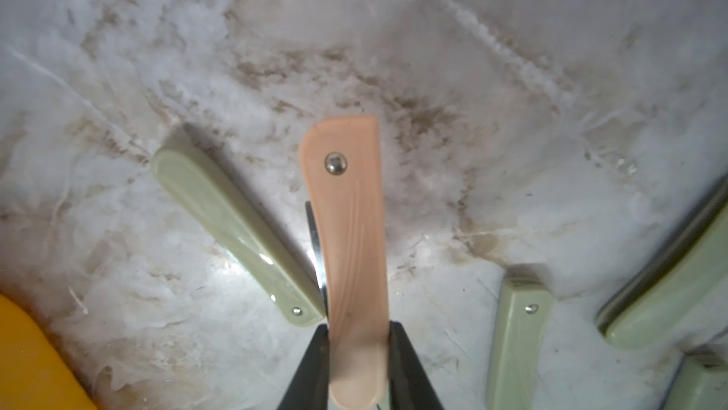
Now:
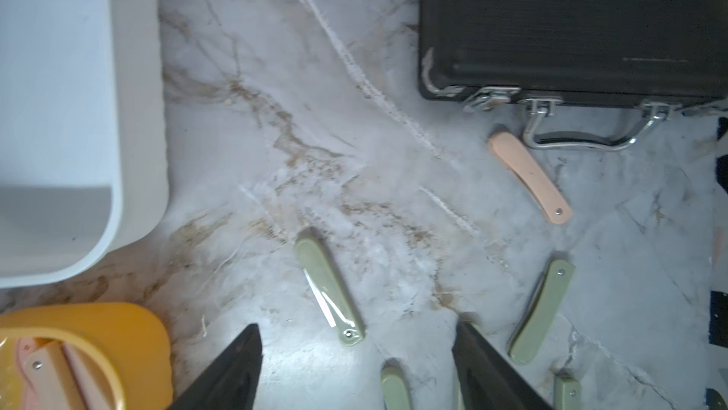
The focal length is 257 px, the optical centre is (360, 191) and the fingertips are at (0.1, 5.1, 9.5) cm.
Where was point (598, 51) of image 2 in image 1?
out of view
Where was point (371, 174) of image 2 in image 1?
out of view
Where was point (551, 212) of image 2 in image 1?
out of view
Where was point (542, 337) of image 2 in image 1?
[690, 305]
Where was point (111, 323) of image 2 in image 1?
out of view
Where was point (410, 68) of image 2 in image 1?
out of view
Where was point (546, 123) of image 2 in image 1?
out of view
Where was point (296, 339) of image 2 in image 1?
[222, 313]
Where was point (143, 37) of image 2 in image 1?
out of view
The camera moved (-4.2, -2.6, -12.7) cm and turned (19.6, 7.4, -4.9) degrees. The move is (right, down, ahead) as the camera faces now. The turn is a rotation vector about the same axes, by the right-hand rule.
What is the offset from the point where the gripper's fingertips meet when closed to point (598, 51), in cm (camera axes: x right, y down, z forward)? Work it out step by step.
Same point in image 1: out of view, so can't triangulate
Depth ≈ 17.3 cm
Right of the camera ≈ 16.1 cm
Down from the camera ≈ -8.8 cm
Offset = (right, down, depth) - fingertips = (16.1, -8.8, 17.3) - (0.1, 5.1, 9.5) = (16.0, -13.9, 7.8) cm
Between the fingers? no
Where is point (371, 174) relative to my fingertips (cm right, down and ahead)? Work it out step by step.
Same point in image 1: out of view, so can't triangulate
Depth ≈ 22.9 cm
Right of the camera = (x - centre x) × depth / focal length = (371 - 360) × 22.9 / 257 = 1.0 cm
Down from the camera = (y - centre y) × depth / focal length = (174 - 191) × 22.9 / 257 = -1.5 cm
Offset = (right, down, depth) - fingertips = (1.0, -1.5, 22.9) - (0.1, 5.1, 9.5) = (0.9, -6.6, 13.4) cm
Between the fingers? no
